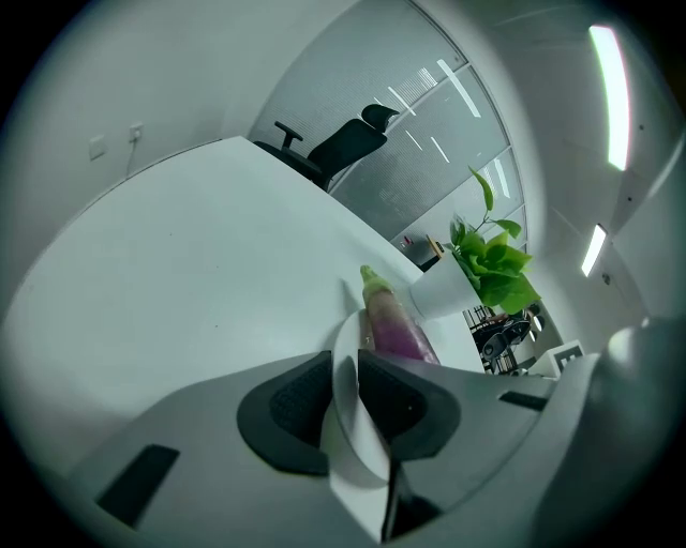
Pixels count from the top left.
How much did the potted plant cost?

The photo doesn't show a price, so I can't tell what the plant cost.

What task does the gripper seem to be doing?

It seems to be picking up or putting down a thin white object on a white table.

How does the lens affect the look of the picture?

The picture has a curved, wide-angle fisheye look with dark corners.

The spot at pixel (388, 294) — depth, in mm?

134mm.

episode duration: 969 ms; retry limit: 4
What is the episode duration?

969 ms

